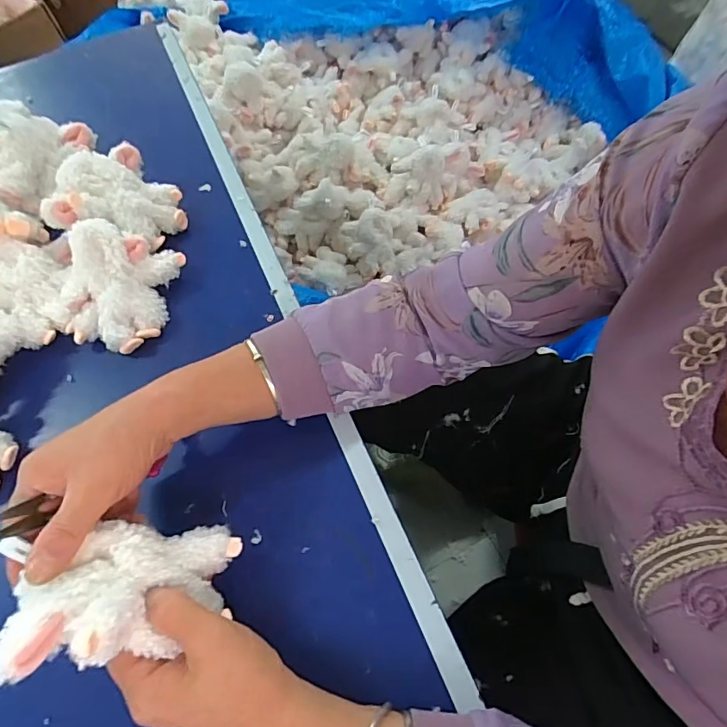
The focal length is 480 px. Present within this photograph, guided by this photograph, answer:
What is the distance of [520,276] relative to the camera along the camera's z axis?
0.33 m

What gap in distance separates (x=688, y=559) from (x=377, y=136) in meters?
1.04

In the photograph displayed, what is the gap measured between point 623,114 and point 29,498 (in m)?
1.24

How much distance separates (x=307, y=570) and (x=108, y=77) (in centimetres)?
68.7

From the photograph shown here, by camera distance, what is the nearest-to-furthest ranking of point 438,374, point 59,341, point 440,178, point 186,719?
point 186,719
point 438,374
point 59,341
point 440,178

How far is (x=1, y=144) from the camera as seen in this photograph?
1.636 ft

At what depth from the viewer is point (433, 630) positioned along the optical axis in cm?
35.1

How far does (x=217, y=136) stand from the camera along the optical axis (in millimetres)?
595

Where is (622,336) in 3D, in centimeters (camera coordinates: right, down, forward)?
(16.1, -1.7, 30.1)

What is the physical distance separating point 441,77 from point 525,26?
7.92 inches

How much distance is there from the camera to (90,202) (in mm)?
482

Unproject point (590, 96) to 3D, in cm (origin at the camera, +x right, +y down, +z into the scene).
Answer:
(51.1, -60.0, 108.9)

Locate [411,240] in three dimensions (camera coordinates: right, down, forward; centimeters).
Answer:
(9.9, -25.4, 100.1)

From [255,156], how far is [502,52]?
0.62 m

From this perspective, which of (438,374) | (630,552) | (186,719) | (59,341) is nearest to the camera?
(186,719)

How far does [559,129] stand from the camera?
114.6cm

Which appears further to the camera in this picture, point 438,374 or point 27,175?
point 27,175

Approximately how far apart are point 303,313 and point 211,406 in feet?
0.33

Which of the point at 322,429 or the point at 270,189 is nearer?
the point at 322,429

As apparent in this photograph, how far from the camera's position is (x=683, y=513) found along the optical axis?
0.27m

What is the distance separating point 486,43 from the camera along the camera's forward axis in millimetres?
1136

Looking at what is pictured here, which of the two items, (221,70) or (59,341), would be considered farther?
(221,70)

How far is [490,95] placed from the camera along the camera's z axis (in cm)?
113.2
